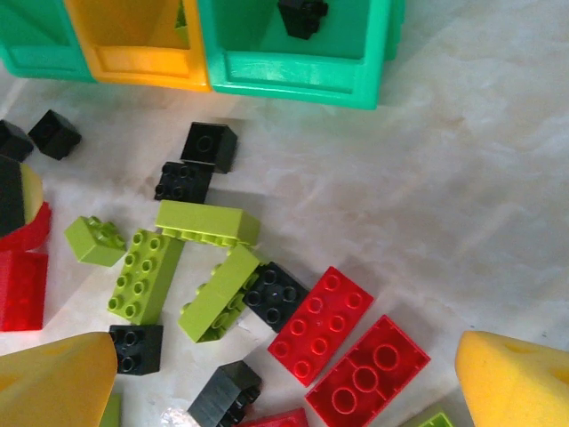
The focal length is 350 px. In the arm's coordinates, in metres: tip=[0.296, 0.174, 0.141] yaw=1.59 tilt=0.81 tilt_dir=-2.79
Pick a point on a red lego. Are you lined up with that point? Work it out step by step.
Red lego: pixel (334, 306)
Where the gripper would land, going straight down: (350, 338)
Offset right in the picture ≈ -0.009 m
Offset up in the picture ≈ 0.017 m
Picture right, in the arm's axes = (cos(yaw), sin(yaw)) = (cos(1.59), sin(1.59)) = (-0.019, 1.000)
Picture up, in the arm's axes = (-sin(yaw), cos(yaw)) = (-1.000, -0.019)
Move = offset right * picture right + offset up * picture up = -0.009 * (-0.019, 1.000) + 0.017 * (-1.000, -0.019) = (-0.017, -0.009) m
Goal = tip + move = (0.296, 0.174) + (-0.017, -0.009) = (0.279, 0.165) m
Distance to move = sqrt((-0.017)^2 + (-0.009)^2) = 0.019 m
Lined up (within 0.02 m)? 0.019 < 0.02, so yes
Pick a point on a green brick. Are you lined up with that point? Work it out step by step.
Green brick: pixel (151, 261)
Where the gripper would land, going straight down: (350, 338)
Offset right in the picture ≈ -0.135 m
Offset up in the picture ≈ 0.050 m
Picture right, in the arm's axes = (cos(yaw), sin(yaw)) = (cos(1.59), sin(1.59)) = (-0.019, 1.000)
Picture up, in the arm's axes = (-sin(yaw), cos(yaw)) = (-1.000, -0.019)
Move = offset right * picture right + offset up * picture up = -0.135 * (-0.019, 1.000) + 0.050 * (-1.000, -0.019) = (-0.047, -0.136) m
Goal = tip + move = (0.296, 0.174) + (-0.047, -0.136) = (0.249, 0.038) m
Distance to move = sqrt((-0.047)^2 + (-0.136)^2) = 0.144 m
Lined up (within 0.02 m)? 0.144 >= 0.02, so no
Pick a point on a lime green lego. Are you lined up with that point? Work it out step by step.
Lime green lego: pixel (95, 242)
Where the gripper would land, going straight down: (350, 338)
Offset right in the picture ≈ -0.179 m
Offset up in the picture ≈ 0.064 m
Picture right, in the arm's axes = (cos(yaw), sin(yaw)) = (cos(1.59), sin(1.59)) = (-0.019, 1.000)
Picture up, in the arm's axes = (-sin(yaw), cos(yaw)) = (-1.000, -0.019)
Move = offset right * picture right + offset up * picture up = -0.179 * (-0.019, 1.000) + 0.064 * (-1.000, -0.019) = (-0.061, -0.180) m
Goal = tip + move = (0.296, 0.174) + (-0.061, -0.180) = (0.235, -0.006) m
Distance to move = sqrt((-0.061)^2 + (-0.180)^2) = 0.190 m
Lined up (within 0.02 m)? 0.190 >= 0.02, so no
